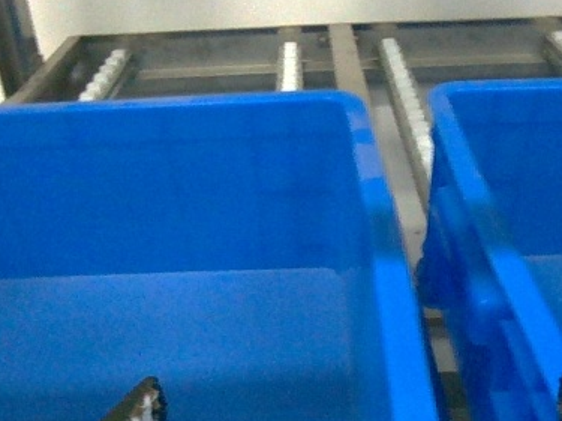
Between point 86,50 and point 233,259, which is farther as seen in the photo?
point 86,50

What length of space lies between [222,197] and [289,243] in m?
0.069

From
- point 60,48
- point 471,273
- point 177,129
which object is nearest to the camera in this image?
point 471,273

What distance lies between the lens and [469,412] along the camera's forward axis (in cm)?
37.3

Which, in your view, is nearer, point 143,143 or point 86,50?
point 143,143

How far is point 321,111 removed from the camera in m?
0.437

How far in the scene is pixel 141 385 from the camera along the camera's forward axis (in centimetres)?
9.4

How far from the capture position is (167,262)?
51.8 centimetres

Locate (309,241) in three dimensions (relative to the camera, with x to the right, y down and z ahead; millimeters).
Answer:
(24, 27, 501)

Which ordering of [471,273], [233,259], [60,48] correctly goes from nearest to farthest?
[471,273] < [233,259] < [60,48]

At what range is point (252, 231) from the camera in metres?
0.498

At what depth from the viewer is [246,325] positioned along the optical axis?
0.471 metres

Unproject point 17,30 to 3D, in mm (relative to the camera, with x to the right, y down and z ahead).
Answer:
(-377, -257, 911)

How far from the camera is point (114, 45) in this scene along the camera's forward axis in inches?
42.17

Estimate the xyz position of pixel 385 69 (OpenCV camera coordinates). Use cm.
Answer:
(16.5, -22.0, 96.8)

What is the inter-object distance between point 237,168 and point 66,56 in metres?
0.640

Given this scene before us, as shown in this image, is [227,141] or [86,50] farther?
[86,50]

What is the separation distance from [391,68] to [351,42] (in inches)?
3.03

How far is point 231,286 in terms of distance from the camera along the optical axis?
50.6 centimetres

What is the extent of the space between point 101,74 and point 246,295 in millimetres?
614

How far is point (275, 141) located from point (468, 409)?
0.757 ft

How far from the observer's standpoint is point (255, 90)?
1057mm

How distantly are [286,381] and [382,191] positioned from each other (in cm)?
17.0
